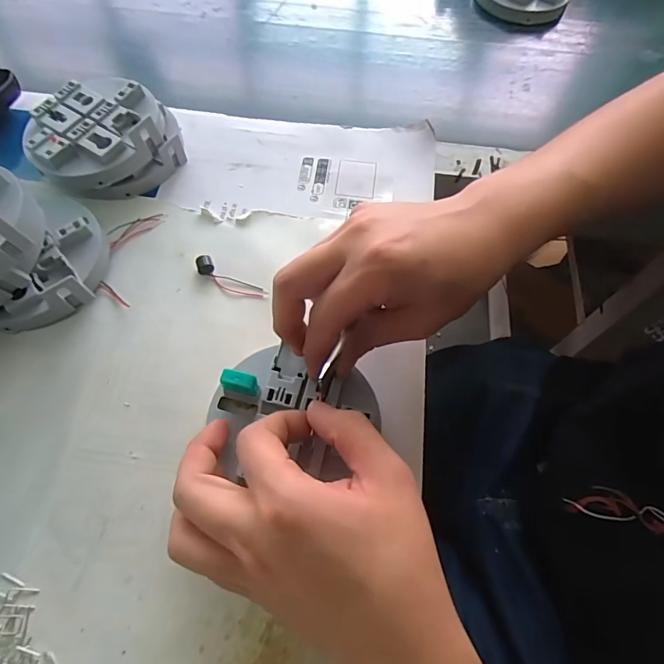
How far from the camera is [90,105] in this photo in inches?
13.57

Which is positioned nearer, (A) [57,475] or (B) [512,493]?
(A) [57,475]

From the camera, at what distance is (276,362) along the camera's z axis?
0.283 meters

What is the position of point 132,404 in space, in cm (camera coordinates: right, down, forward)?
(-12.8, 4.6, 28.6)

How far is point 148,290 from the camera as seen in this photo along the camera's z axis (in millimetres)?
320

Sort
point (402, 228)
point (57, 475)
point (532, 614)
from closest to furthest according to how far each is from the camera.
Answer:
point (402, 228) → point (57, 475) → point (532, 614)

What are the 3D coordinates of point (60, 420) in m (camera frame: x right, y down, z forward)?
(-0.169, 0.055, 0.278)

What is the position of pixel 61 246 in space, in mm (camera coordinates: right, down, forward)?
(-185, -59, 306)

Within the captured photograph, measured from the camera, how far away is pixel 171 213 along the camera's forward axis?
0.351m

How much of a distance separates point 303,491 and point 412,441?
11.0 centimetres

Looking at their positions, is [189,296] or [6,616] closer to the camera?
[6,616]

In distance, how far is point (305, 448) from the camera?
0.257 metres

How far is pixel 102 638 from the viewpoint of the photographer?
0.231 metres

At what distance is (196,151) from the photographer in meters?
0.383

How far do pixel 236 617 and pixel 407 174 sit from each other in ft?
1.104

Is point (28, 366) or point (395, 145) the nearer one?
point (28, 366)

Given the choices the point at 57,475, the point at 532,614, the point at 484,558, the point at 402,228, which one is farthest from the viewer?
the point at 484,558

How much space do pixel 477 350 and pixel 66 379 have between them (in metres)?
0.355

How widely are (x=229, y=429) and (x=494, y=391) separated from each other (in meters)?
0.256

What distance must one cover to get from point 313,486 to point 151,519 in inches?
4.70

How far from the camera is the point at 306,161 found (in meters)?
0.381

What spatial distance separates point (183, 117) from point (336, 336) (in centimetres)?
28.4

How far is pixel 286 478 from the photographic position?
0.649ft
